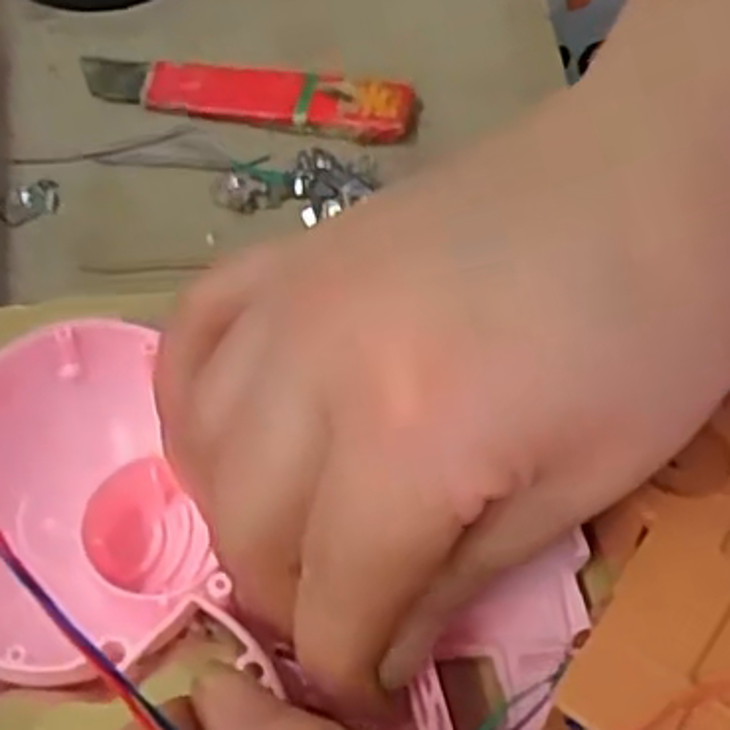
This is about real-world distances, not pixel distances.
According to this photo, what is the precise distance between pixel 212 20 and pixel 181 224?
0.093 metres

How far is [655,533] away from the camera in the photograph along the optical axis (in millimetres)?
203

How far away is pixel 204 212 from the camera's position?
324mm

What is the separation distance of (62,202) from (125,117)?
0.128ft

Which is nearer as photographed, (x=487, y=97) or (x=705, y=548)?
(x=705, y=548)

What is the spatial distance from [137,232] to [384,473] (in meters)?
0.174

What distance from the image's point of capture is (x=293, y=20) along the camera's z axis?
0.373 m

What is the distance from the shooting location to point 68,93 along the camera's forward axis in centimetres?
35.5

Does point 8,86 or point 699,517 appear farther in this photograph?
point 8,86

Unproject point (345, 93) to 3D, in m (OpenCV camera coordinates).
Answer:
(-0.006, -0.084, 0.342)

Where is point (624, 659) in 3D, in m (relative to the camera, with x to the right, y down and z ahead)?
(0.042, 0.047, 0.187)

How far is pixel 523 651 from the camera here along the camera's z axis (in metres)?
0.222

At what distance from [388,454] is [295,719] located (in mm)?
41

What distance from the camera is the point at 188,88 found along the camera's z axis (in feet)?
1.150

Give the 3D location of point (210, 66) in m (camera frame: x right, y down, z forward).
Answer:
(-0.050, -0.096, 0.355)

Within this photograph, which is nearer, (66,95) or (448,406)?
(448,406)

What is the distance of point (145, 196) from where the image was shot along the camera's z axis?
32.8 centimetres

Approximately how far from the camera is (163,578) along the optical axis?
234mm

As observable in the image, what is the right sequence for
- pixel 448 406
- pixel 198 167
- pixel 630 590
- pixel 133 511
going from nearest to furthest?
pixel 448 406, pixel 630 590, pixel 133 511, pixel 198 167

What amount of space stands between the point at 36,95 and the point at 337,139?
0.325 feet

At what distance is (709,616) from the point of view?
0.194 metres

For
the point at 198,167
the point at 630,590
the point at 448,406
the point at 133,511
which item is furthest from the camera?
the point at 198,167

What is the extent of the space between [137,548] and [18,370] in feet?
0.149
